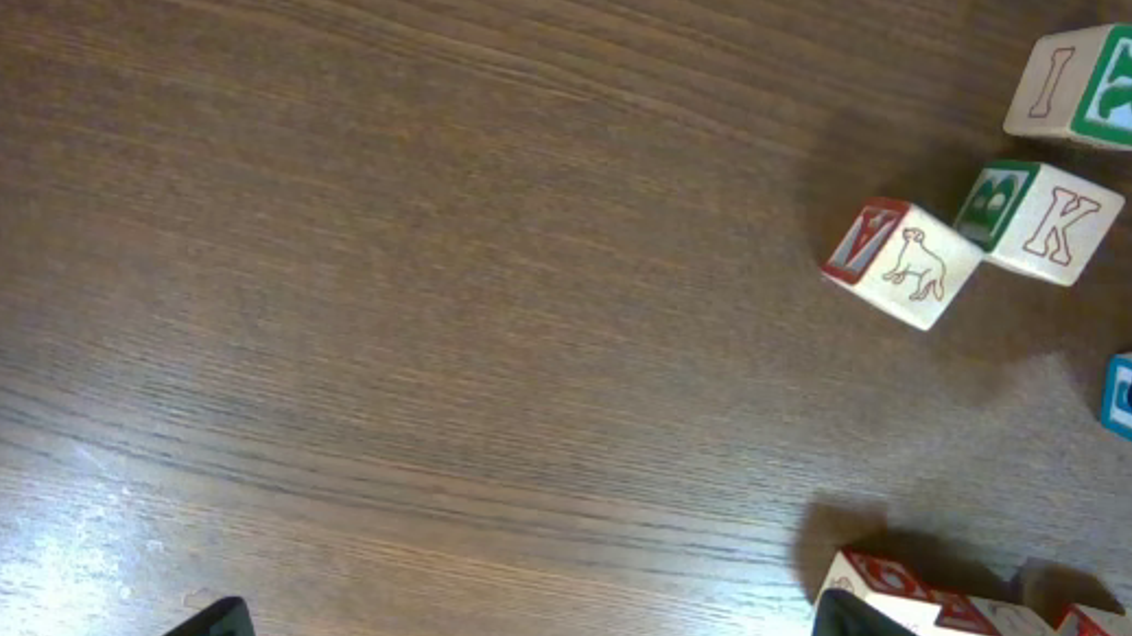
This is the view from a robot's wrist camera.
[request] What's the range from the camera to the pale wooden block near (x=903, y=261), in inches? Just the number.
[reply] 8.6
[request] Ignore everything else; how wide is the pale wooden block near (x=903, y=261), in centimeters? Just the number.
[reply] 3.8
